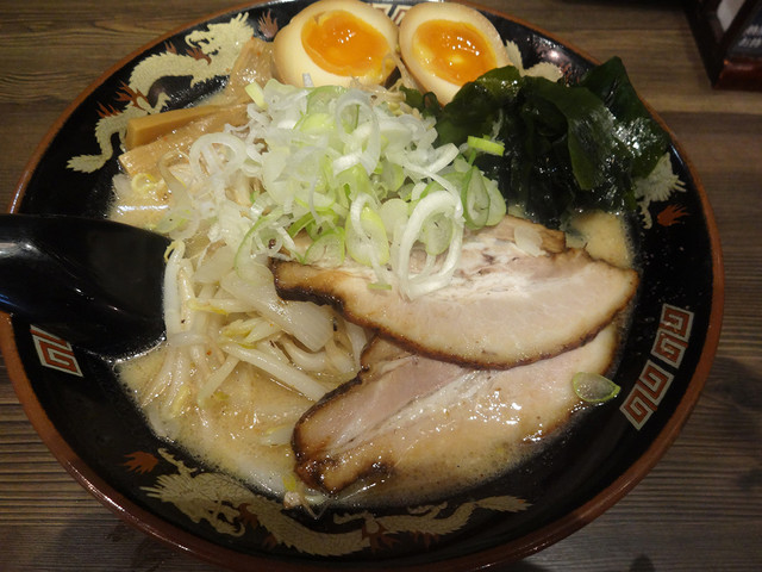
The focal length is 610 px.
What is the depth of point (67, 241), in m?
0.170
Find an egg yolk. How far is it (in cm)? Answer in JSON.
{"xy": [347, 45], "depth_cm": 23.1}
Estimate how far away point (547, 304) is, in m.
0.175
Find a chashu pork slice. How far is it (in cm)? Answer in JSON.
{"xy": [480, 299], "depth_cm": 17.3}
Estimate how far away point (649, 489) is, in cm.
18.3
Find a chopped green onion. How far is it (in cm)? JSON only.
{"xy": [367, 238], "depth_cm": 17.3}
